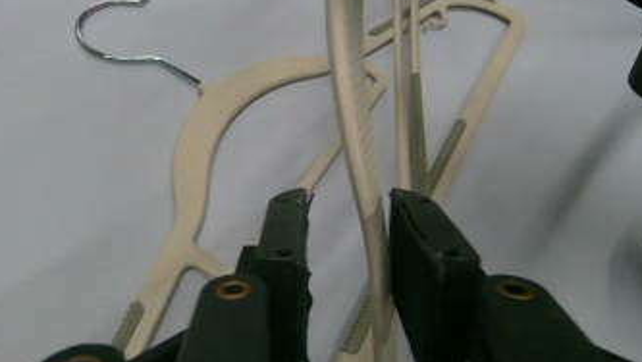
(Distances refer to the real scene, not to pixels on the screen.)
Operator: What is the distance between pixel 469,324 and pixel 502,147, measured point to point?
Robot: 189mm
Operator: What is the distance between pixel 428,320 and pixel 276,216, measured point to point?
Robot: 38mm
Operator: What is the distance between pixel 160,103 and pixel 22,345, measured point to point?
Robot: 117mm
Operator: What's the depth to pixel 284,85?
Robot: 226mm
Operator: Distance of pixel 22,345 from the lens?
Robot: 132mm
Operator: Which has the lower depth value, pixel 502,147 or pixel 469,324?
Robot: pixel 469,324
